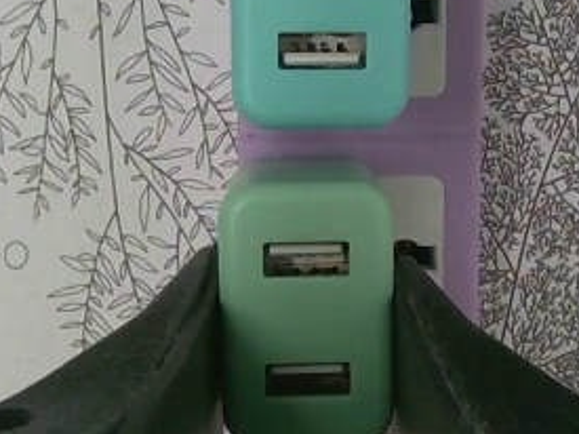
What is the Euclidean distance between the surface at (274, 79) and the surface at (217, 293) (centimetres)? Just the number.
3.3
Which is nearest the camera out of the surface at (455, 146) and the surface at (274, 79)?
surface at (274, 79)
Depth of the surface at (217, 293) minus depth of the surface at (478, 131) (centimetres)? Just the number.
-3.9
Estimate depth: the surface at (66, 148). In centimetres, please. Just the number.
19.3
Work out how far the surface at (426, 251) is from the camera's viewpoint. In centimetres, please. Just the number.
16.7
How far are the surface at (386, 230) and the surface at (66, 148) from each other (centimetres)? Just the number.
9.8
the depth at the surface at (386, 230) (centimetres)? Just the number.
12.3
